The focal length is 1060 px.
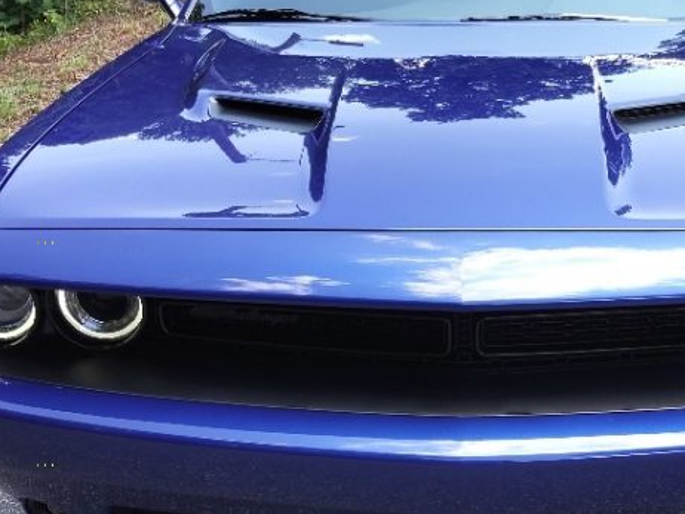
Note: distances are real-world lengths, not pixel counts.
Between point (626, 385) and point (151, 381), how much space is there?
0.74m

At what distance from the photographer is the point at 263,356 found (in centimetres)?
173

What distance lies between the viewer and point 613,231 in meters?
1.57

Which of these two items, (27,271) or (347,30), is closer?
(27,271)

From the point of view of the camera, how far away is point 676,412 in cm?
153

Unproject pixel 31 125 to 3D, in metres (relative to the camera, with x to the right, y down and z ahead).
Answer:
(-0.62, -0.27, 2.22)

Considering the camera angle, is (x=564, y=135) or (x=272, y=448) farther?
(x=564, y=135)

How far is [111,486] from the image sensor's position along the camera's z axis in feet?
5.51

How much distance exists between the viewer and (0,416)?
5.59ft

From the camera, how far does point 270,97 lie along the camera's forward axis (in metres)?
2.14

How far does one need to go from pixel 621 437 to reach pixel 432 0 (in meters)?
1.56

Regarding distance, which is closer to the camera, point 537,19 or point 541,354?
point 541,354

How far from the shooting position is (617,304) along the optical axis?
4.89 feet

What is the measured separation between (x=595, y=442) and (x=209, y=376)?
2.02 ft

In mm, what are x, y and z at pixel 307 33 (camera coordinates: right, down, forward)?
(-82, -545, 2602)

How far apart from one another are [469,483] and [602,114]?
2.64 feet

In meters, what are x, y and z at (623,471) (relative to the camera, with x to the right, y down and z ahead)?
(0.40, 0.31, 1.49)

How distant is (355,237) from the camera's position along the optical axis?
161 centimetres

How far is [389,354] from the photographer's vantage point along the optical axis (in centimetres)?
165

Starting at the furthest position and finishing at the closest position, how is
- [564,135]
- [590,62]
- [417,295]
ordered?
[590,62] → [564,135] → [417,295]

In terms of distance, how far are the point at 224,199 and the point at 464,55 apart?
814 millimetres

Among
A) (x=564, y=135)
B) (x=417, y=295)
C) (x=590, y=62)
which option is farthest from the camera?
(x=590, y=62)

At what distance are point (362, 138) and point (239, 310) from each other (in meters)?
0.39
